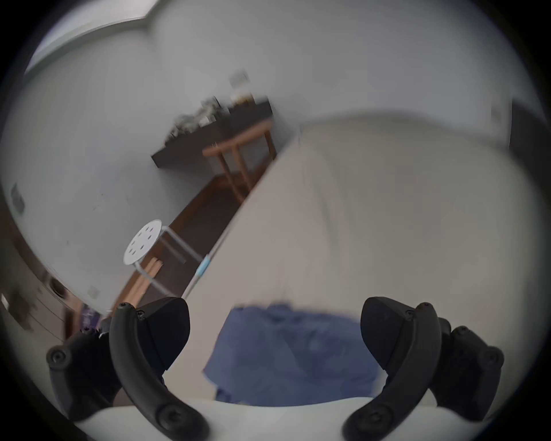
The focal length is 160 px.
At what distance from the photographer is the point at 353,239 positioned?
0.32 m

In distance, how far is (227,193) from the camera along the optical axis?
165.2cm

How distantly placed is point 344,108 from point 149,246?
145.7 centimetres

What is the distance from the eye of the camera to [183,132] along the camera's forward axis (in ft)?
3.15

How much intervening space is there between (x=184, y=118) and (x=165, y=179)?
0.62m

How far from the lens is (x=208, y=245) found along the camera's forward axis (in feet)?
3.86

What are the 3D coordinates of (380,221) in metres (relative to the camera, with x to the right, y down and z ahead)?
(0.240, 0.001, 0.323)

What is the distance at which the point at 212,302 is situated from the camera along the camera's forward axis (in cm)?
29.8

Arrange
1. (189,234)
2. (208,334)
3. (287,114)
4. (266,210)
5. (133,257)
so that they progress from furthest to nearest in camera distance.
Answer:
(189,234) → (287,114) → (133,257) → (266,210) → (208,334)

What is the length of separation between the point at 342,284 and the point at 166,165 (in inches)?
59.87

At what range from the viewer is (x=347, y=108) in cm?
90.3

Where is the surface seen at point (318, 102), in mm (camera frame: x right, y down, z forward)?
(313, -858, 951)

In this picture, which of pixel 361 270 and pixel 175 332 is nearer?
pixel 175 332

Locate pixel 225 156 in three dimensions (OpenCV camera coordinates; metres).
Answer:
(-0.523, -0.672, 1.569)

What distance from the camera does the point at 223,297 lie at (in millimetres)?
302

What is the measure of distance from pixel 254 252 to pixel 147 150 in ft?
4.86

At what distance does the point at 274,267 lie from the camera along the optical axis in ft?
1.07

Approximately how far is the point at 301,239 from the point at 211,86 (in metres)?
1.54

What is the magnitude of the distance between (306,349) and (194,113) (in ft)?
6.26

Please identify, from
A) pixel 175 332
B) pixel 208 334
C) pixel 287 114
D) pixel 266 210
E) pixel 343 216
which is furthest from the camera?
pixel 287 114

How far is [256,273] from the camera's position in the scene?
0.33 m

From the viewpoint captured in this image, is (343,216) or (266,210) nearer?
(343,216)

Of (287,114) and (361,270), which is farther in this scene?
(287,114)
